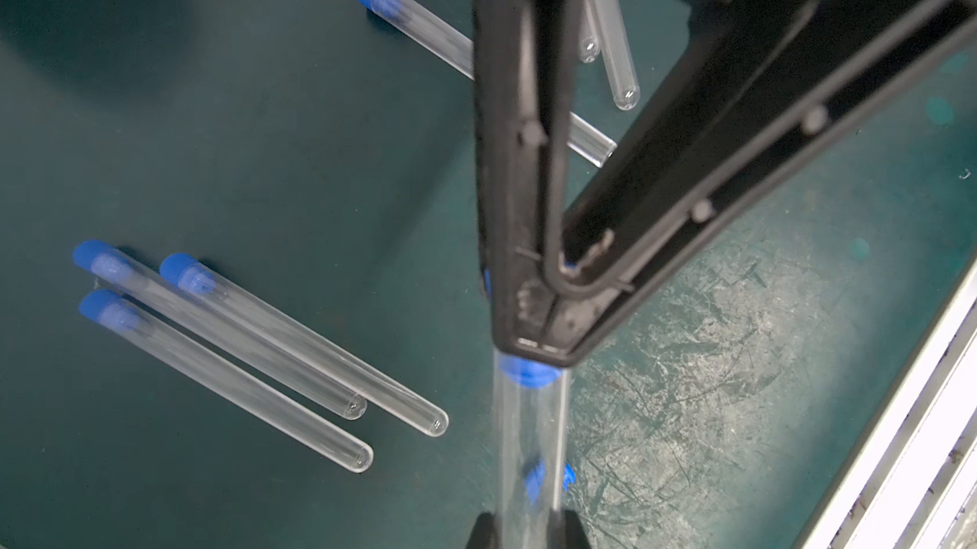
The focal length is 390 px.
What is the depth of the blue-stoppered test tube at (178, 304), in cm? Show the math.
Actual span: about 16.3 cm
Edges: (78, 246), (363, 413)
Span in the image = sqrt((363 - 78)^2 + (413 - 246)^2) = 330 px
Distance = focal length * actual span / span in the image = 390 * 16.3 / 330 = 19.3 cm
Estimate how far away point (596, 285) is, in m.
0.064
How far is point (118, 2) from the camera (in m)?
0.202
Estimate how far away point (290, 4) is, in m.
0.205
